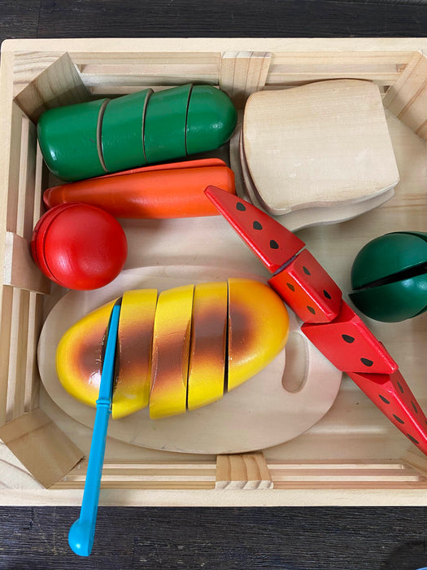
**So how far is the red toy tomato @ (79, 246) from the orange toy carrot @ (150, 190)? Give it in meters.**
0.058 m

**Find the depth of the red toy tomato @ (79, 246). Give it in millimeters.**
352 mm

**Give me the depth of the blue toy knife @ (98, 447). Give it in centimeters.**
33.2 cm

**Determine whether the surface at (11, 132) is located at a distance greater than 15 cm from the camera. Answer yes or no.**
yes

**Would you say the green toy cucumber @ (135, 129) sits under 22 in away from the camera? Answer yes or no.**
yes

